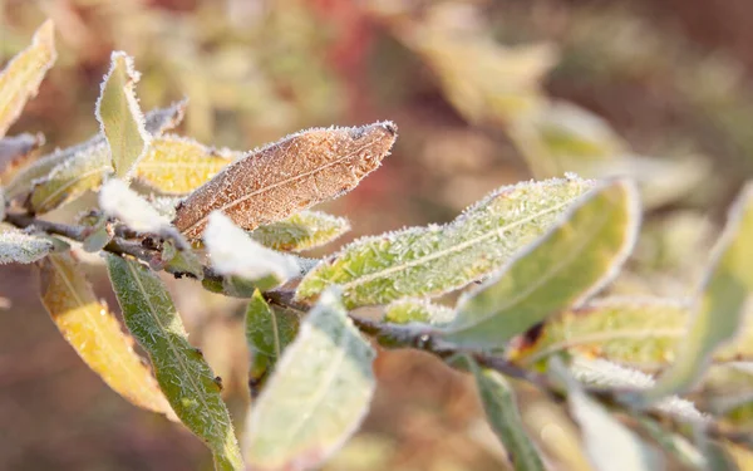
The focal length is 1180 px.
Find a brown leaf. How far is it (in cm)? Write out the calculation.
Location: (286, 177)
Edges: (173, 222), (394, 135)
Span in pixels = sqrt((394 - 173)^2 + (222 - 135)^2) = 238 px
Actual span: about 3.0 cm
Depth = focal length * actual span / span in pixels = 1180 * 3.0 / 238 = 14.9 cm
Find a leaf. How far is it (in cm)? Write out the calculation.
Location: (444, 248)
Edges: (299, 298), (590, 185)
Span in pixels = sqrt((590 - 299)^2 + (298 - 185)^2) = 312 px
Actual span: about 3.8 cm
Depth = focal length * actual span / span in pixels = 1180 * 3.8 / 312 = 14.4 cm
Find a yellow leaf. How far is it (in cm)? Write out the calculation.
Location: (97, 333)
Edges: (42, 260), (171, 418)
Span in pixels = sqrt((171 - 42)^2 + (418 - 260)^2) = 204 px
Actual span: about 2.8 cm
Depth = focal length * actual span / span in pixels = 1180 * 2.8 / 204 = 16.2 cm
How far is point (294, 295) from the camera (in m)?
0.145
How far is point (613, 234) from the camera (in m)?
0.125
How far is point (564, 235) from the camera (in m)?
0.128
